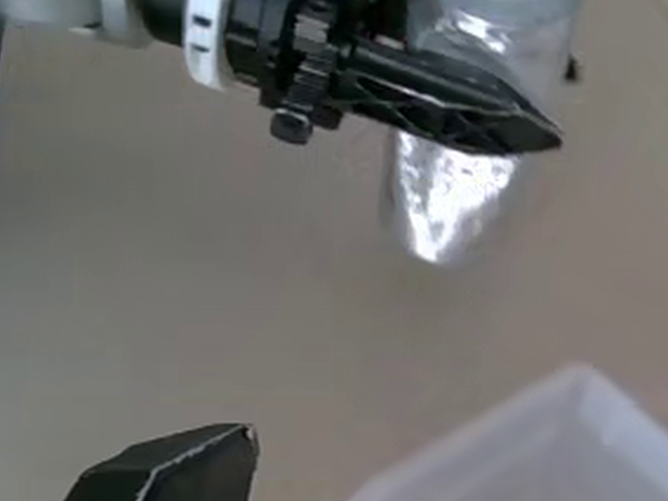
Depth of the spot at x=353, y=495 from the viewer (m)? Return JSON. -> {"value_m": 0.299}
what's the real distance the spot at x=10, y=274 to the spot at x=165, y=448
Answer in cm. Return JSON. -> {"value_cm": 28.8}
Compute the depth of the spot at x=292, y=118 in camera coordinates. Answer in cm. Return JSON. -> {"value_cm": 31.6}
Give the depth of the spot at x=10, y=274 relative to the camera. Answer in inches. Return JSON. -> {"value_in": 14.1}
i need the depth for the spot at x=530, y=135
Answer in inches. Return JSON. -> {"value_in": 11.9}
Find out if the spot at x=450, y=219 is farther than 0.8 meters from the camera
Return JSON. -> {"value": false}
